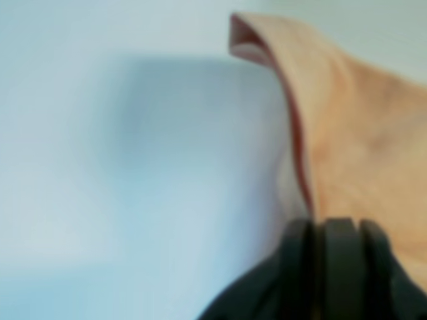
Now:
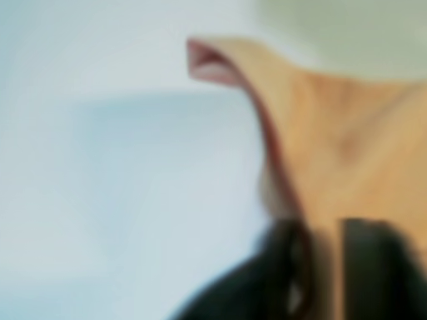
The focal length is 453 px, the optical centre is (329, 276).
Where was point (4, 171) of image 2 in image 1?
out of view
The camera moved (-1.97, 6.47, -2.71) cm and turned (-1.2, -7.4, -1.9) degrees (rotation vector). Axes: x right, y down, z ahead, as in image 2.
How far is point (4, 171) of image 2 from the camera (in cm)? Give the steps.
Match in image 1: out of view, so can't triangulate
Estimated depth ≈ 17.1 cm
